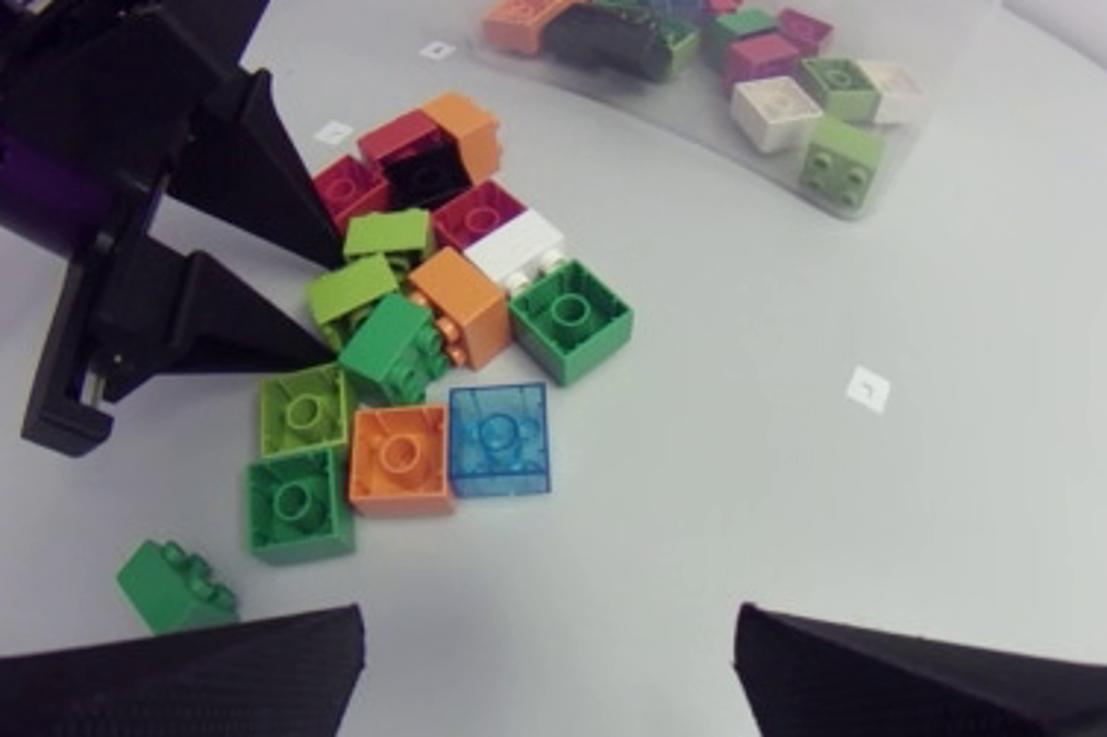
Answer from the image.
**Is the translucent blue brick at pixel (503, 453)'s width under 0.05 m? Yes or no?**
yes

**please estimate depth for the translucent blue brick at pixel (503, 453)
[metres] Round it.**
0.21 m

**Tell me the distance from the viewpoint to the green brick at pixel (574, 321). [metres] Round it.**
0.24 m

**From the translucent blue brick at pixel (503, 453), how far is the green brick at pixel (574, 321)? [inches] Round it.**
2 in

